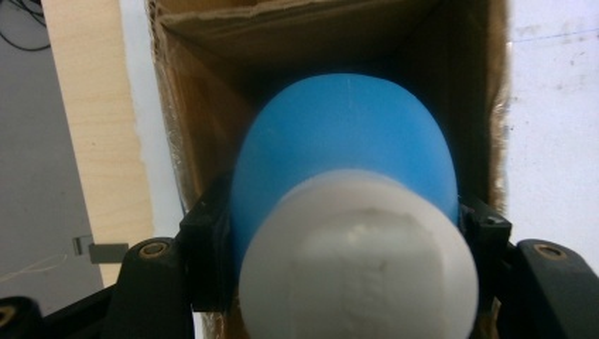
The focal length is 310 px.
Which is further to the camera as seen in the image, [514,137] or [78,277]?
[78,277]

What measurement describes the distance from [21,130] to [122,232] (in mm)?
1075

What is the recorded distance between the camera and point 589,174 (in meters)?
0.232

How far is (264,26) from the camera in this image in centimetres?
10.2

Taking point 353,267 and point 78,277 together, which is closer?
point 353,267

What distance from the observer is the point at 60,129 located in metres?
1.022

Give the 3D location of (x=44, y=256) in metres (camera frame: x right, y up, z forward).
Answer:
(-0.922, -0.313, 1.099)

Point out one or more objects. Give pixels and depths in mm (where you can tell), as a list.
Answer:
- white cap (356,257): 55 mm
- blue bottle (345,149)

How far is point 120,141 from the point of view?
0.960 ft

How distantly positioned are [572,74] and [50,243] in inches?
56.48

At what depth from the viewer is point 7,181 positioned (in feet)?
3.514

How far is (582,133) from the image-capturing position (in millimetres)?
229

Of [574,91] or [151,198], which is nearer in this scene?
[574,91]

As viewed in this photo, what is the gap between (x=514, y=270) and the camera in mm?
69

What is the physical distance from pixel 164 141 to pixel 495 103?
255 millimetres

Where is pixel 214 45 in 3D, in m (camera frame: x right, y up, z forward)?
(-0.032, 0.046, 0.114)

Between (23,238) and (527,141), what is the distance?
148.0cm

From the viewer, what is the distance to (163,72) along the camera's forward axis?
8.9 cm
